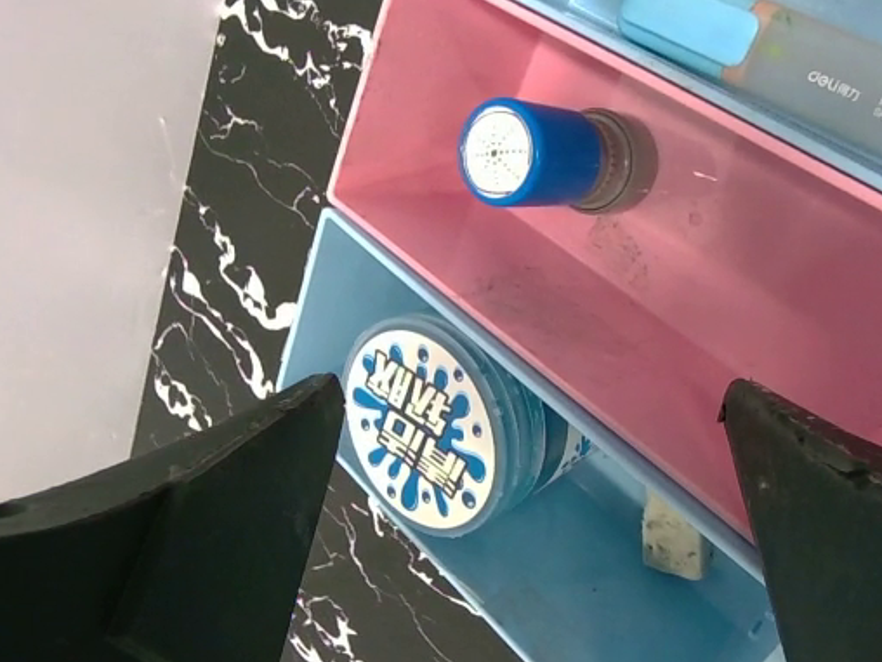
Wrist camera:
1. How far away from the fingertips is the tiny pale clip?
9.6 centimeters
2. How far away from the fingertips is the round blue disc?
5.4 centimeters
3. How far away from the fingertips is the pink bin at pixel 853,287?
10.0 centimeters
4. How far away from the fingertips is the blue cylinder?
6.0 centimeters
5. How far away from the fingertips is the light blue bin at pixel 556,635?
8.6 centimeters
